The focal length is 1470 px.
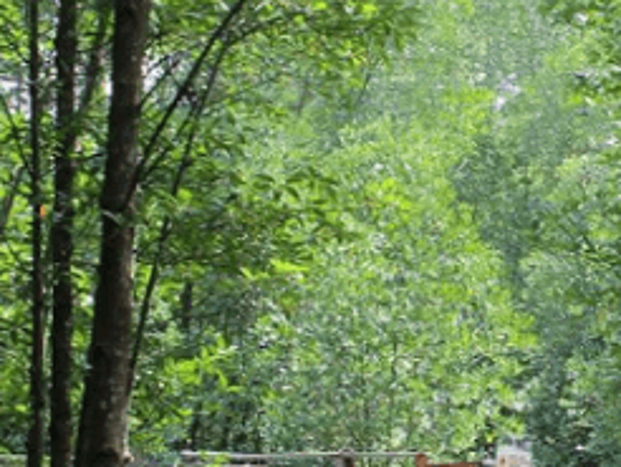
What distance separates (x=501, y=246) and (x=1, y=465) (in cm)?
2667

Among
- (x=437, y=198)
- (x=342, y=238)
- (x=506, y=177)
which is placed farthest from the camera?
(x=506, y=177)

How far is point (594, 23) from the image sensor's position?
8.46m

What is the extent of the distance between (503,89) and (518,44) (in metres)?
1.24

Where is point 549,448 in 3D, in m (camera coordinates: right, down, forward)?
(5.07, 4.58, 30.99)

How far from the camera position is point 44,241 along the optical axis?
22.9ft

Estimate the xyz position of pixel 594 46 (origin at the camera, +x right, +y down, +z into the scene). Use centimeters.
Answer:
(204, -135, 1052)

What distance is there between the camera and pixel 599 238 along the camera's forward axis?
993 centimetres

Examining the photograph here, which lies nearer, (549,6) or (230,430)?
(549,6)

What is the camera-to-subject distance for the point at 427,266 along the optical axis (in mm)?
22690

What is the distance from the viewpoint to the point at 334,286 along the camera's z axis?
21980 millimetres

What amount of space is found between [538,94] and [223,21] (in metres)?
29.5

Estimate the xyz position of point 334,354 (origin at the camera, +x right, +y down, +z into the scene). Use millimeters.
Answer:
(358, 1807, 22035)

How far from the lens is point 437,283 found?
22366mm

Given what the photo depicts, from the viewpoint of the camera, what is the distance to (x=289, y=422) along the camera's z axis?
22.4 metres

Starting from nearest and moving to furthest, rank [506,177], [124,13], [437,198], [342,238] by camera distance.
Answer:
[124,13], [342,238], [437,198], [506,177]

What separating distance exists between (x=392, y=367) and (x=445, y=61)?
12.4 meters

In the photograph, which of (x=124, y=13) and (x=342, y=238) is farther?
(x=342, y=238)

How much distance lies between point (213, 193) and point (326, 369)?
14.8 metres

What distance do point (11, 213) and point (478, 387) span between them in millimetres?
15309

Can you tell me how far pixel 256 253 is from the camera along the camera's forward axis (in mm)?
7152

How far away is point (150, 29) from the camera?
22.6 feet

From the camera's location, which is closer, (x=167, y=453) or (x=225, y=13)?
(x=225, y=13)
